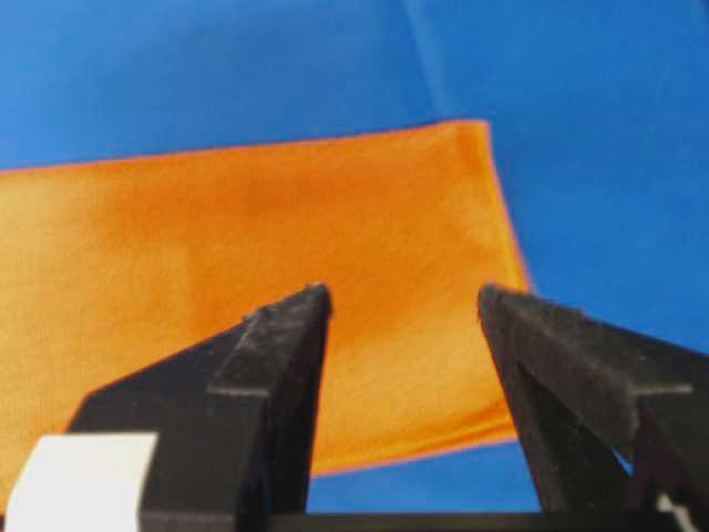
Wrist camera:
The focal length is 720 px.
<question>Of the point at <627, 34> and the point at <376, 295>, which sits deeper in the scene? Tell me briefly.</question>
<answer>The point at <627, 34> is the farther one.</answer>
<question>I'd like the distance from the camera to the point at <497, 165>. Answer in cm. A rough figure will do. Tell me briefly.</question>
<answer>Estimated at 36 centimeters.</answer>
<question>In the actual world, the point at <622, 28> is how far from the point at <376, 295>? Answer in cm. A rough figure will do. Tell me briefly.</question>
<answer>About 22 centimeters apart.</answer>
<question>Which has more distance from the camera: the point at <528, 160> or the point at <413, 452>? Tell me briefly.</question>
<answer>The point at <528, 160> is further.</answer>
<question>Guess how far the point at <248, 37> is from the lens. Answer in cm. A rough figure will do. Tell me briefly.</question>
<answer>Its depth is about 36 centimeters.</answer>
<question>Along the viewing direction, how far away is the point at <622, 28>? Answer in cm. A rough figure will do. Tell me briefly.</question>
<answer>It's roughly 40 centimeters from the lens.</answer>
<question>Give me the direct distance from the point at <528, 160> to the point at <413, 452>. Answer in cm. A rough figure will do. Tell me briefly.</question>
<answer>It's about 16 centimeters.</answer>
